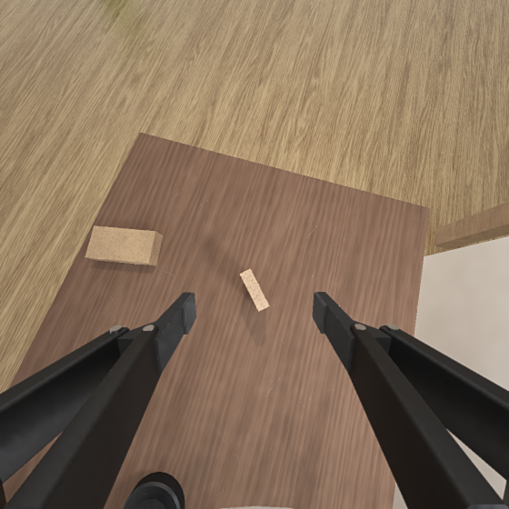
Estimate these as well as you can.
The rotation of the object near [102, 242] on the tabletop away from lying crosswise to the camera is 5 deg.
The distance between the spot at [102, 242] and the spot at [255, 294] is 0.316 metres.
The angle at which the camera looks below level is 78 deg.
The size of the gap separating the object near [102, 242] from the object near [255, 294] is 0.177 metres.
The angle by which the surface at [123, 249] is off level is 0 deg.
